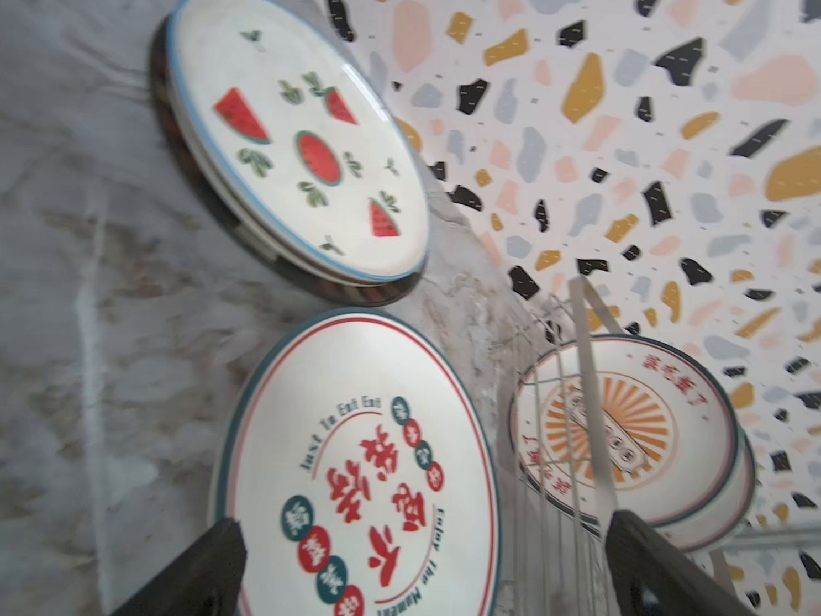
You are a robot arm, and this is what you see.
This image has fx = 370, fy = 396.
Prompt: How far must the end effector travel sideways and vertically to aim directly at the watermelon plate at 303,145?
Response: left 8.2 cm; up 7.8 cm

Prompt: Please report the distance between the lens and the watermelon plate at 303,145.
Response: 25.9 cm

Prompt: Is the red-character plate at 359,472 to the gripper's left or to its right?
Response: left

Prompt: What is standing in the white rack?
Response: Plates, the front one with an orange sunburst design

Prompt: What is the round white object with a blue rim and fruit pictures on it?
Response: It is a plate decorated with watermelons.

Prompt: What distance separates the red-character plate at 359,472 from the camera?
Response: 21.1 cm

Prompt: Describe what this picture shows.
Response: Several decorated plates sit on a grey marble-patterned surface and in a white rack, in front of a colourful terrazzo-patterned background, with dark gripper fingers at the bottom edge.

